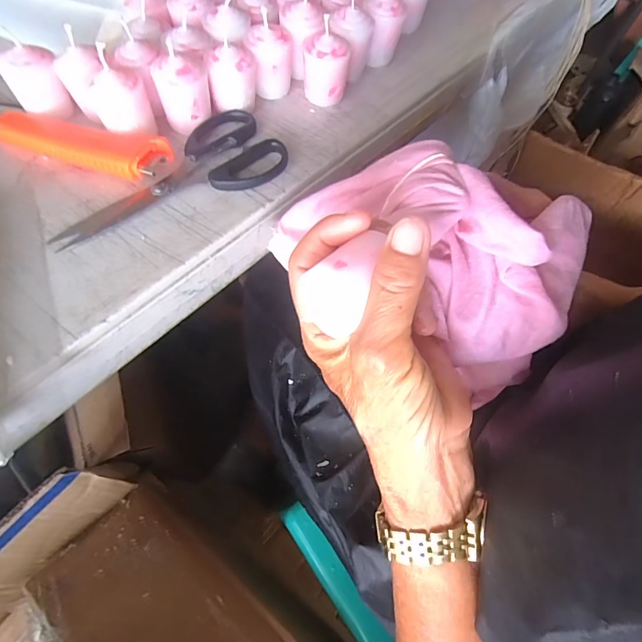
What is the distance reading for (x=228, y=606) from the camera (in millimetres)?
363

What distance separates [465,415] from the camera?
0.180 meters

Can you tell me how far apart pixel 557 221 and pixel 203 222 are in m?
0.218

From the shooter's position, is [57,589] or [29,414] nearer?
[29,414]

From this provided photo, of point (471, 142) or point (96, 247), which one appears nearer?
point (96, 247)

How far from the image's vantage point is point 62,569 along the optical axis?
1.152 feet

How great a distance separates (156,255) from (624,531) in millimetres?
268

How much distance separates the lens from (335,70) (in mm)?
305

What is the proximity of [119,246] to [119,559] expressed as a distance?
30.1 cm

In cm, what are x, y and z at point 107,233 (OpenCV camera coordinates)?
(-14.4, -5.9, 26.0)

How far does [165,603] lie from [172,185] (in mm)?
364

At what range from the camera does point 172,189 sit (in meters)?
0.277

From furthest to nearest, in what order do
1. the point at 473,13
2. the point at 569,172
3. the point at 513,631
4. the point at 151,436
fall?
the point at 151,436 > the point at 569,172 > the point at 473,13 > the point at 513,631

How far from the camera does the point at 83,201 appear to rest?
0.271 m

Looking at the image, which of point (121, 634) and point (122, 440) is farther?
point (122, 440)

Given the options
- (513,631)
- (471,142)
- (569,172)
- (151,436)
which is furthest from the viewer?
(151,436)

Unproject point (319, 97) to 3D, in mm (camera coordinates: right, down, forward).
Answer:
(-2, -189, 326)

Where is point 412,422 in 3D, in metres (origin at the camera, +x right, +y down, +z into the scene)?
(0.038, 0.042, 0.159)

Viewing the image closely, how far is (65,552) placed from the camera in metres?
0.364

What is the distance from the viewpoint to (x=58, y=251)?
251mm

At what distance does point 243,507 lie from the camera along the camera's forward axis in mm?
630

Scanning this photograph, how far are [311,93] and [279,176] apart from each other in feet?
0.304

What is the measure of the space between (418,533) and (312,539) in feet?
0.925
